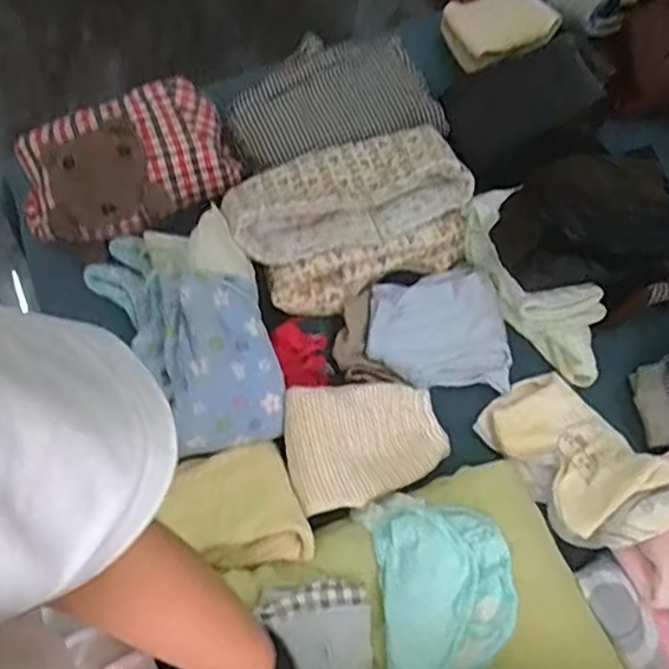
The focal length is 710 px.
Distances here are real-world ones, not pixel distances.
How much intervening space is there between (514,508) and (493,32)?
73.2 cm

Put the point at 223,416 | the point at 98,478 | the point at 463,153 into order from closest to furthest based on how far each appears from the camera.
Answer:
the point at 98,478
the point at 223,416
the point at 463,153

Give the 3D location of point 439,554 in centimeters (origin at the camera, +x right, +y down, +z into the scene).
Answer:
(10.8, 22.7, 73.2)

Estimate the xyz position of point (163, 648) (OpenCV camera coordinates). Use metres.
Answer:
(-0.102, 0.187, 0.424)

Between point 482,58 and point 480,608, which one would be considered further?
point 482,58

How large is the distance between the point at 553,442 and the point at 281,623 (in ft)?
1.284

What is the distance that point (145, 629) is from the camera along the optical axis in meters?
0.418

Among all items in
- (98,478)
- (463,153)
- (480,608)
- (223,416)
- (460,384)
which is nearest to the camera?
(98,478)

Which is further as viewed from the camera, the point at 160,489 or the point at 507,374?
the point at 507,374

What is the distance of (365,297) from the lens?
3.046ft

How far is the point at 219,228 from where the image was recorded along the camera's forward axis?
862mm

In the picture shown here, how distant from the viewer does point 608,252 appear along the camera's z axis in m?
0.882

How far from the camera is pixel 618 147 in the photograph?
1.065 metres

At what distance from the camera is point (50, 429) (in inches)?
8.75

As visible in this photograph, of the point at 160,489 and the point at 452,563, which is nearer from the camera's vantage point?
the point at 160,489

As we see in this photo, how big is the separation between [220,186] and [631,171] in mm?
530

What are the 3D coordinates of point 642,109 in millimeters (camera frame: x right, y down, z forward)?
(451, -330, 1043)

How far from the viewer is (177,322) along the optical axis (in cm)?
84.5

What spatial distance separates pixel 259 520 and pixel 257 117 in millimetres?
578

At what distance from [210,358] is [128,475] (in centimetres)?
54.2

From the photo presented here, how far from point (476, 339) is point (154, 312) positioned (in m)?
0.408

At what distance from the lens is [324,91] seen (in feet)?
3.401

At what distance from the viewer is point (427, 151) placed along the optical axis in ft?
3.034
